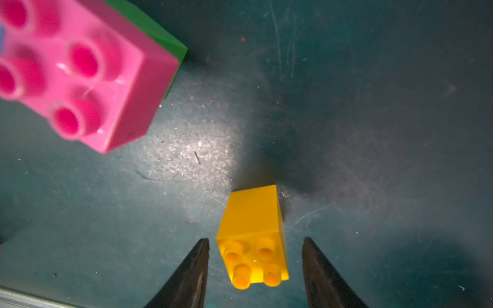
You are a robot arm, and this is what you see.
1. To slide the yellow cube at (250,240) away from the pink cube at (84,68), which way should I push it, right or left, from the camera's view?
right
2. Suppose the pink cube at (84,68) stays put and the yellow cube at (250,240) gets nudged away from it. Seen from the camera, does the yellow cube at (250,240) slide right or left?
right
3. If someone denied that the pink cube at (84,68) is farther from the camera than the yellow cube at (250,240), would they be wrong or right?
right
